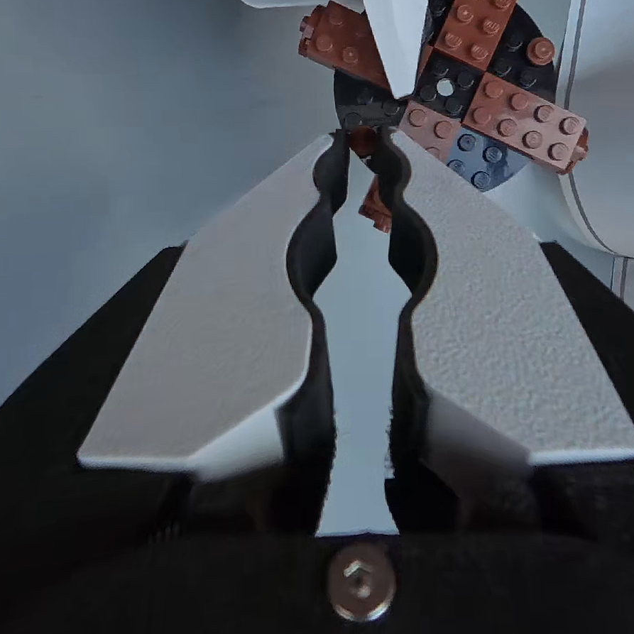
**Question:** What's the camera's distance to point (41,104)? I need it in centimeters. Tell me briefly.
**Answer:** Approximately 23.3 cm.

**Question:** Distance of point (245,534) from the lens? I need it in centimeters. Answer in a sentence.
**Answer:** That's 6.4 cm.

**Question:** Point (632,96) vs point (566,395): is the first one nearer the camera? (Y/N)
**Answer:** N.

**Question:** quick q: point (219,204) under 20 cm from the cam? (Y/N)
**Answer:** N.

